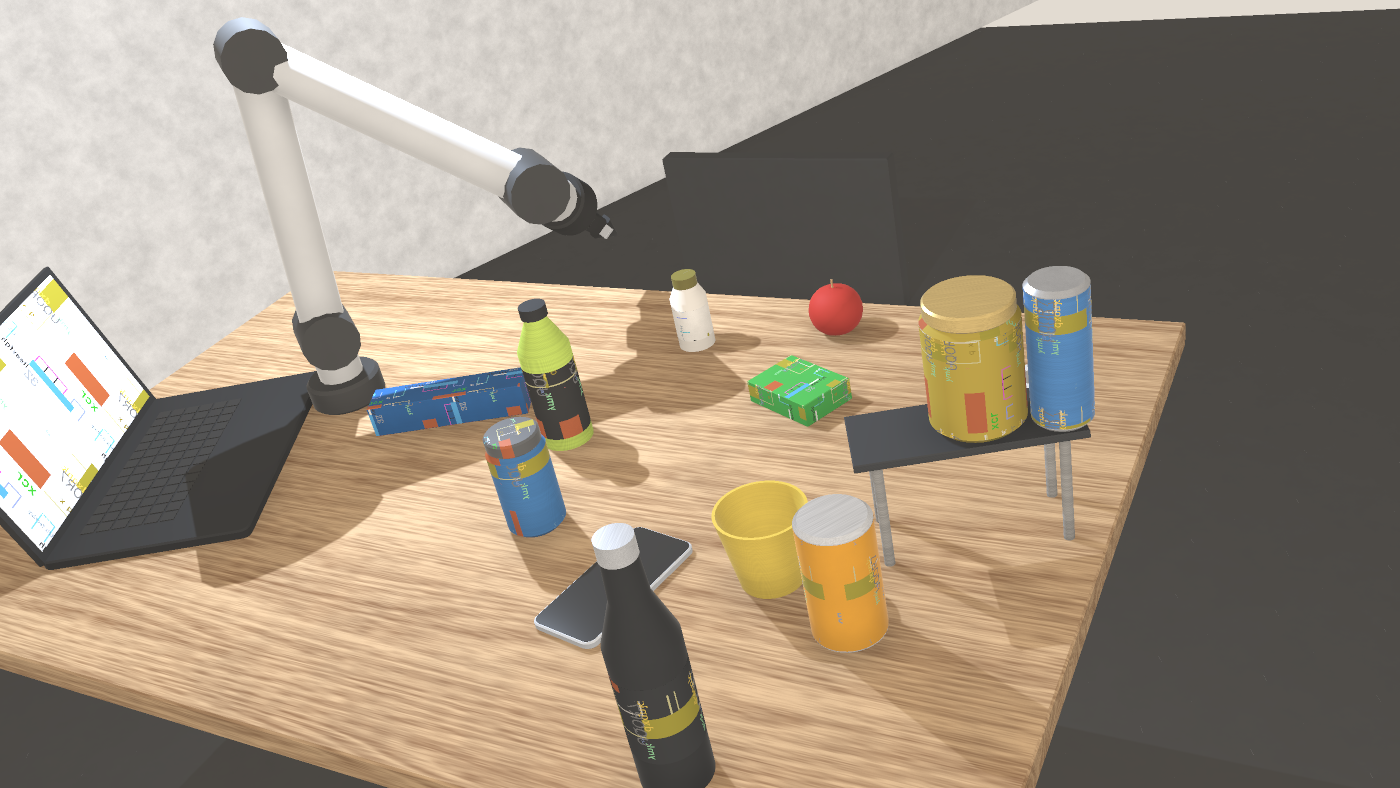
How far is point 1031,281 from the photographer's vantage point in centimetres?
104.0

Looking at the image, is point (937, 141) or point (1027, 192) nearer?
point (1027, 192)

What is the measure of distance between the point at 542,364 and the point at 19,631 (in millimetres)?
604

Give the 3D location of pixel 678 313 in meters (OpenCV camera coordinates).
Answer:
(-0.026, -0.097, 1.548)

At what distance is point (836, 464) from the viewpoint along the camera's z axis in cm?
131.1

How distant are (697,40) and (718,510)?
3709mm

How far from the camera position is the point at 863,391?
4.662ft

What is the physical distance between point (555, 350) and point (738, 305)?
353mm

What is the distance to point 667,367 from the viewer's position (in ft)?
5.085

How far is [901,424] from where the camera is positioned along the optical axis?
1.141 m

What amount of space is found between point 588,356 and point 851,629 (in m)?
0.661

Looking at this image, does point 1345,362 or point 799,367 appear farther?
point 1345,362

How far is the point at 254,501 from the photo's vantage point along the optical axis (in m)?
1.439

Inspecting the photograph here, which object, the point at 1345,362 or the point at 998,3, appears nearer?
the point at 1345,362

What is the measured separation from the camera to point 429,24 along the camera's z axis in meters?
3.948

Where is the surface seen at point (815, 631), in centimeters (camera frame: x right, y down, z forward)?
(9.7, 20.0, 108.0)

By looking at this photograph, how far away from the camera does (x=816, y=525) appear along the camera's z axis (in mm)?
1030
